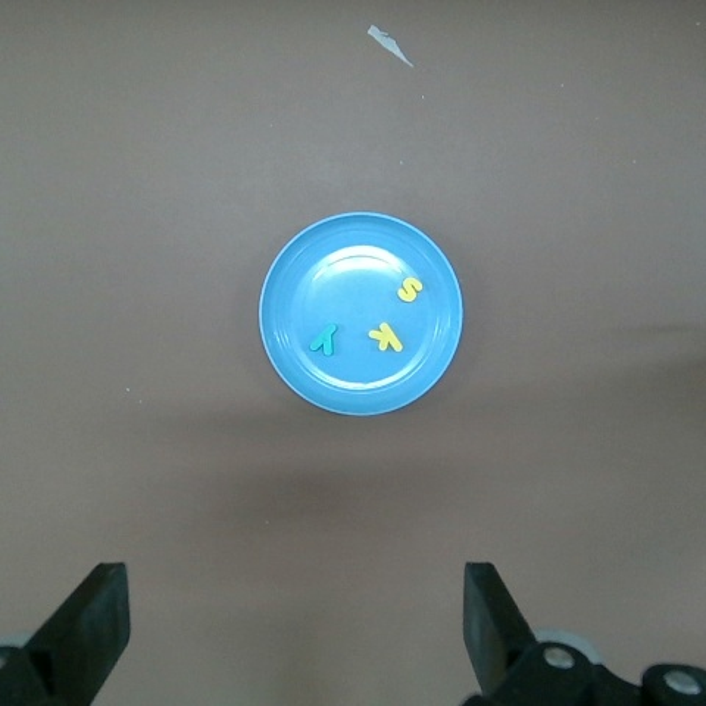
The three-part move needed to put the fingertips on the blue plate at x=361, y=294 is 36 millimetres to the right, 91 millimetres up and 414 millimetres forward.
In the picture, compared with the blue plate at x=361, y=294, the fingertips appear lower.
